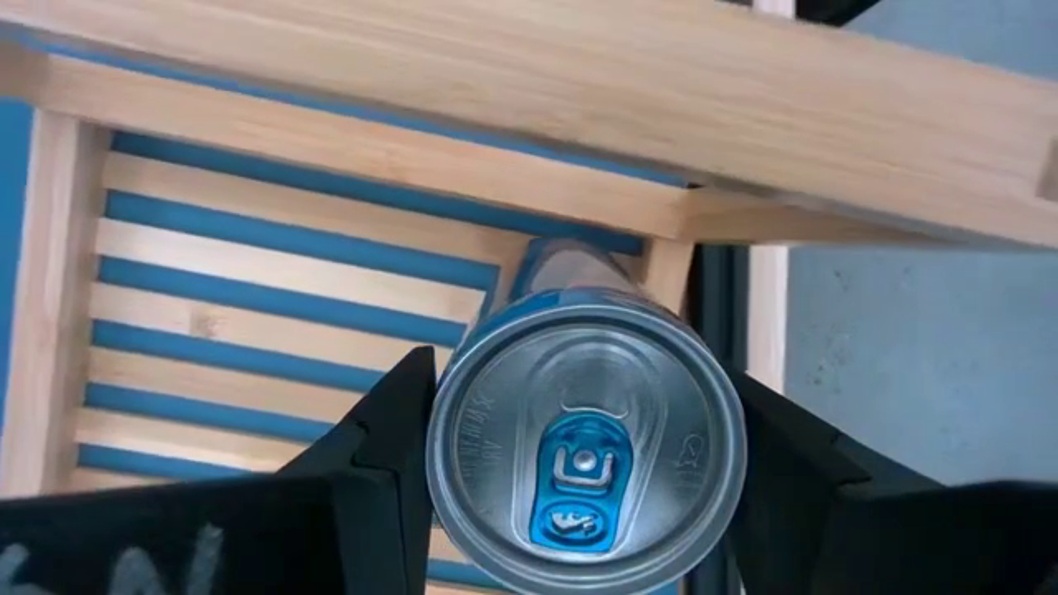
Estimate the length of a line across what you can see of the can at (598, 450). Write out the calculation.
Actual size ≈ 5.3 cm
Opposite edges: (457, 351), (720, 536)
Apparent size = √((720 − 457)² + (536 − 351)²) = 322 px
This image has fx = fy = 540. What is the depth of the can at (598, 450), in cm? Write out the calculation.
Depth = focal length × actual size / apparent size = 540 × 5.3 / 322 = 8.9 cm
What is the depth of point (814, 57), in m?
0.063
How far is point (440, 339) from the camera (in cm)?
22.9
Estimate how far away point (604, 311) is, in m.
0.086
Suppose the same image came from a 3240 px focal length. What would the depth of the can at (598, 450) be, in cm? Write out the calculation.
Depth = focal length × actual size / apparent size = 3240 × 5.3 / 322 = 53.3 cm
